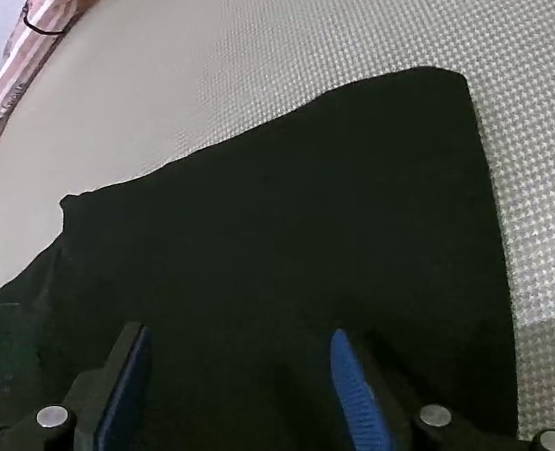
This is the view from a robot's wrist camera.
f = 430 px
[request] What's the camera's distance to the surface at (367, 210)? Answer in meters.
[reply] Approx. 0.160m
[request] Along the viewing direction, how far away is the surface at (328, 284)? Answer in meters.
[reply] Approx. 0.164m
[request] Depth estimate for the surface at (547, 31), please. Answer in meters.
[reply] Approx. 0.131m
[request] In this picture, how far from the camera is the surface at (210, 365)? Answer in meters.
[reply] Approx. 0.190m
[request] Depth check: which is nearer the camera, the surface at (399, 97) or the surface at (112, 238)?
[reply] The surface at (399, 97)
